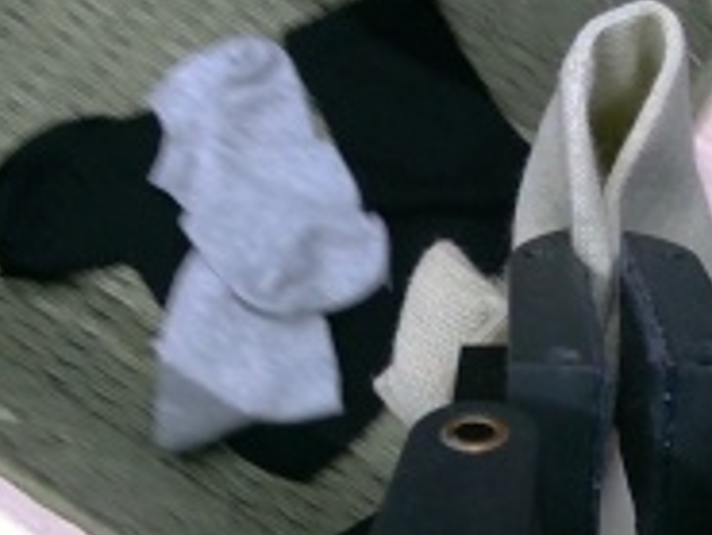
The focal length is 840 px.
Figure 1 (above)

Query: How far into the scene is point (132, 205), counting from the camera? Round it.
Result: 40 cm.
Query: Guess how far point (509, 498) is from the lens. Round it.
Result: 6 cm.
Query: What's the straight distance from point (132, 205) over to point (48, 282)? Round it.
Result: 5 cm.
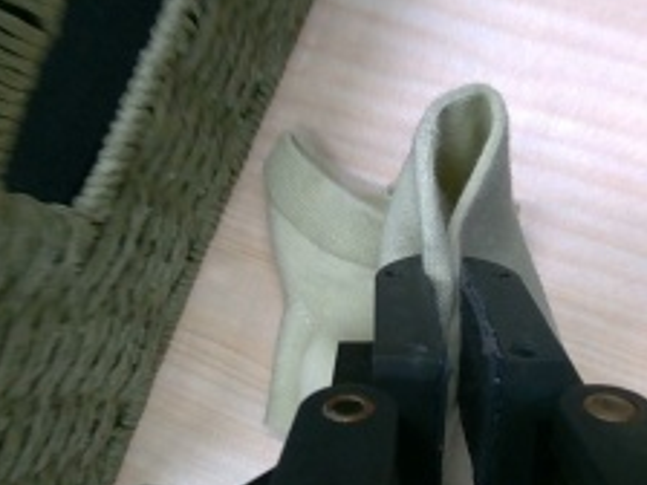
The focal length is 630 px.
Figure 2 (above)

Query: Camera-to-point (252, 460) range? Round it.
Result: 20 cm.
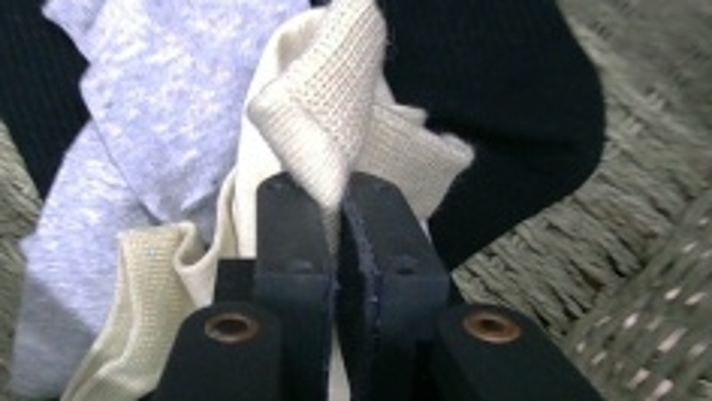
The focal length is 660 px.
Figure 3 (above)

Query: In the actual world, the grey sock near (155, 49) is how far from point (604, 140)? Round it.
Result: 14 cm.
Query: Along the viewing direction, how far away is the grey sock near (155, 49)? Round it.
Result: 18 cm.
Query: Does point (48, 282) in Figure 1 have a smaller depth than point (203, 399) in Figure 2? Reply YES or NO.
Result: NO.
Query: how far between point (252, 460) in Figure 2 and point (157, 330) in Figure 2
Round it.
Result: 5 cm.
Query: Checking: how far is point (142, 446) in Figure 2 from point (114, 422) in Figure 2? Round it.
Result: 2 cm.
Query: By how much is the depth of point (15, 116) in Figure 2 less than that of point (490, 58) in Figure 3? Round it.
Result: 9 cm.
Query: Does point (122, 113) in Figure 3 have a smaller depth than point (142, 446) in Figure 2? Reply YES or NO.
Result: YES.
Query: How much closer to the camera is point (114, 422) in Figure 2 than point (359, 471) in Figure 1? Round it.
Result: 16 cm.
